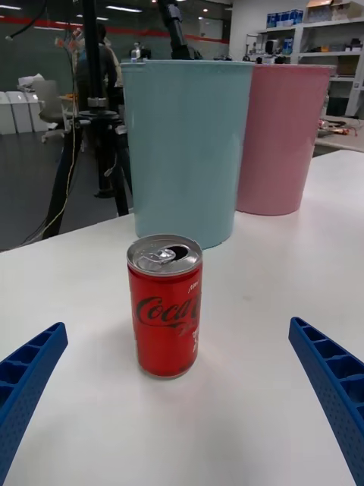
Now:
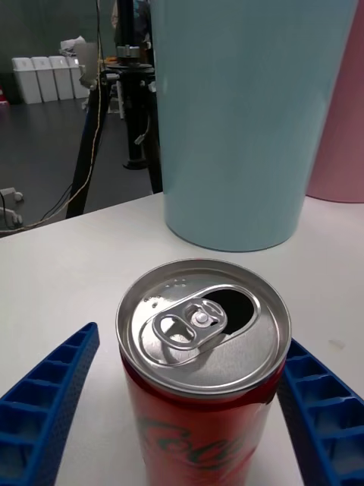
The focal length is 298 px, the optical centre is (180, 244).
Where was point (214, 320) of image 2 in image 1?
[169, 255]
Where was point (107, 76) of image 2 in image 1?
[80, 122]
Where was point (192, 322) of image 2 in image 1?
[160, 256]
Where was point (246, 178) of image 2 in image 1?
[191, 198]
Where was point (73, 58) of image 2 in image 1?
[31, 94]
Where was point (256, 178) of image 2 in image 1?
[198, 198]
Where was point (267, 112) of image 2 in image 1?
[200, 157]
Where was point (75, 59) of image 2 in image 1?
[34, 95]
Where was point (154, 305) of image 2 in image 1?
[143, 252]
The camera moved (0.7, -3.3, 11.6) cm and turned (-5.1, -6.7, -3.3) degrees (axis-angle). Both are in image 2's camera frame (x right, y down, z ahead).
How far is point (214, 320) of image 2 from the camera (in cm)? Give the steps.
Same point in image 1: (169, 255)
Lens distortion: small
Corrected for the turn = (169, 255) rotated by (5.1, 6.7, 3.3) degrees = (204, 229)
Shift in y = 229 − 320 = -91 px
Pixels from centre = 229 − 244 = -15 px
Depth = (focal length × move down − pixels from centre × move ahead) / shift = (298 × (-3.3) − (-15) × 11.6) / (-91) = (-983.4 − (-174)) / (-91) = -809.4 / (-91) = 8.9 cm
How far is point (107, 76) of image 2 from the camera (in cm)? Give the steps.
Same point in image 1: (80, 122)
Lens distortion: small
Corrected for the turn = (80, 122) rotated by (5.1, 6.7, 3.3) degrees = (122, 89)
Shift in x = 122 − 107 = 15 px
Pixels from centre = 122 − 180 = -58 px
Depth = (focal length × move right − pixels from centre × move ahead) / shift = (298 × 0.7 − (-58) × 11.6) / 15 = (208.6 − (-672.8)) / 15 = 881.4 / 15 = 58.8 cm
